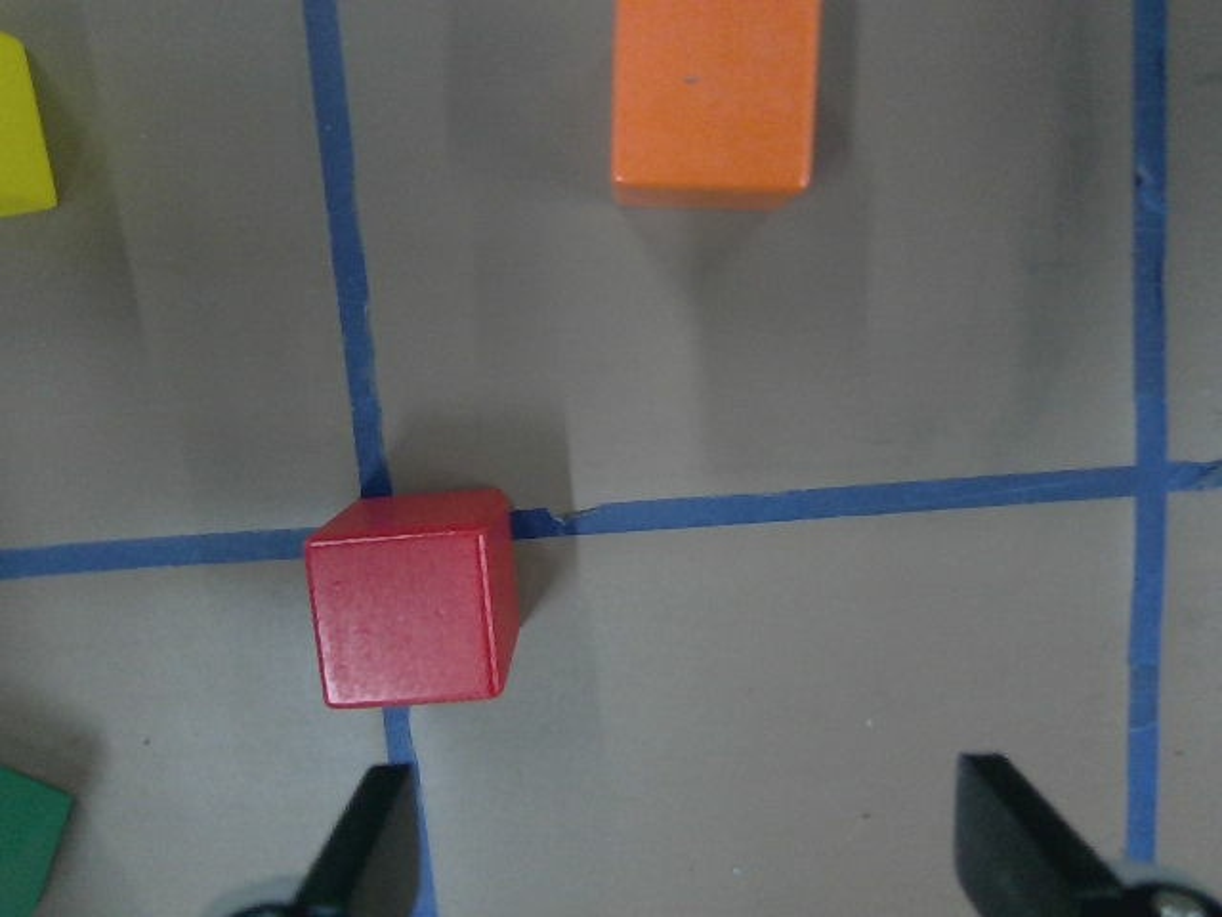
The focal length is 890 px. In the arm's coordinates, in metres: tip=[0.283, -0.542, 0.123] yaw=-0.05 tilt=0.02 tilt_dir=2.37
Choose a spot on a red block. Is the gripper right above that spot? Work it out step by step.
Red block: at (413, 581)
Where the gripper would land: (657, 597)
Offset right in the image ≈ -0.067 m
Offset up in the image ≈ 0.019 m
Image right, in the arm's axes = (cos(yaw), sin(yaw)) = (cos(-0.05), sin(-0.05)) = (0.999, -0.050)
Image up, in the arm's axes = (-sin(yaw), cos(yaw)) = (0.050, 0.999)
Move = offset right × image right + offset up × image up = -0.067 × (0.999, -0.050) + 0.019 × (0.050, 0.999) = (-0.066, 0.022) m
Goal = tip + move = (0.283, -0.542) + (-0.066, 0.022) = (0.217, -0.520) m
Distance to move = √((-0.066)² + 0.022²) = 0.070 m
Lined up (within 0.02 m)? 0.070 ≥ 0.02, so no
